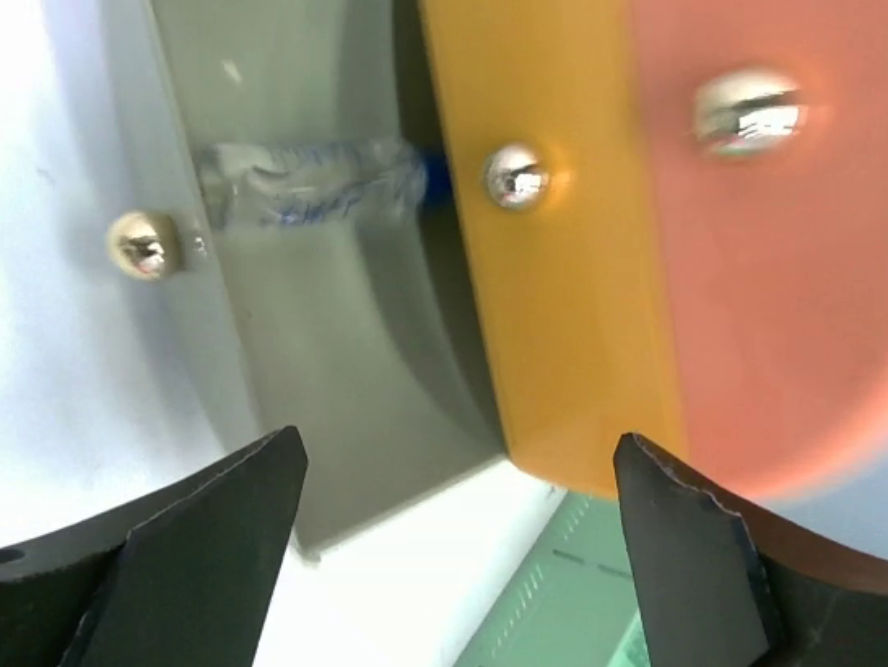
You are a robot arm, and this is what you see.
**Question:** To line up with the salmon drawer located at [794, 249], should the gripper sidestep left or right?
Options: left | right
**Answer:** right

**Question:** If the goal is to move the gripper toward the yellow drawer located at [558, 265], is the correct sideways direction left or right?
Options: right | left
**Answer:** right

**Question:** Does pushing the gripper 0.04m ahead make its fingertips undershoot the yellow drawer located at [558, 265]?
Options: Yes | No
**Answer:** Yes

